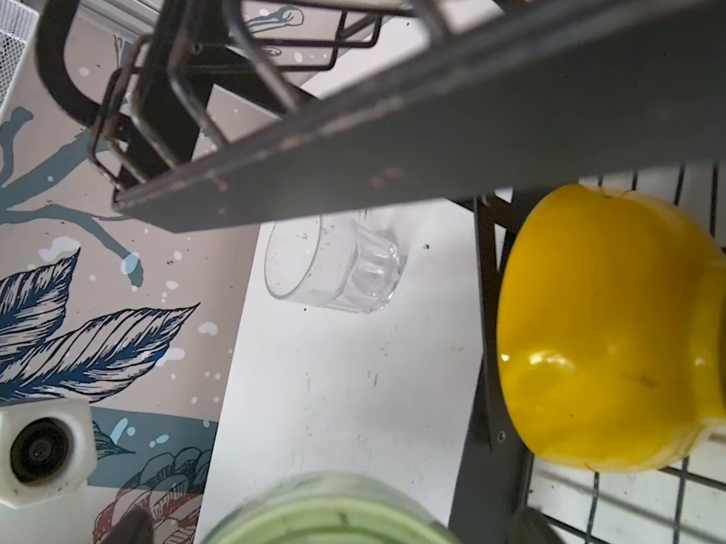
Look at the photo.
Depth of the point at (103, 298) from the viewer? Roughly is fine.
0.61 metres, roughly.
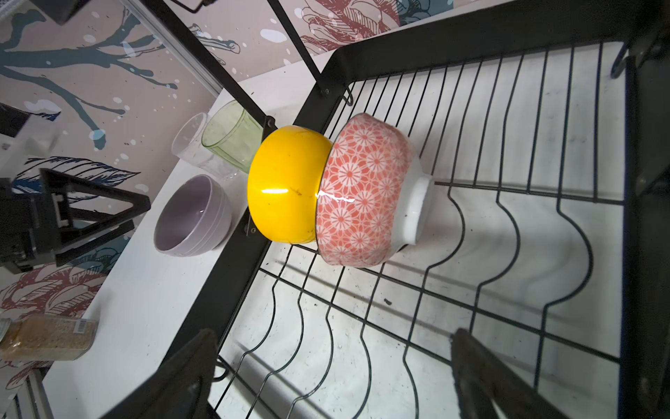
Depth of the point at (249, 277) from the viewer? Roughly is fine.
0.26 metres, roughly.
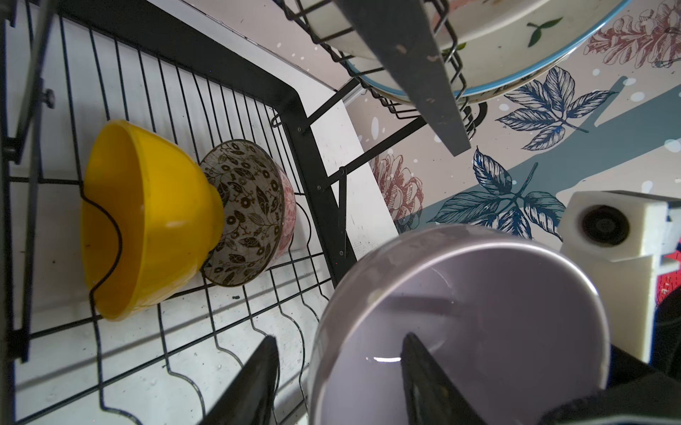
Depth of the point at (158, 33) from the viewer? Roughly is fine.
0.24 metres, roughly.
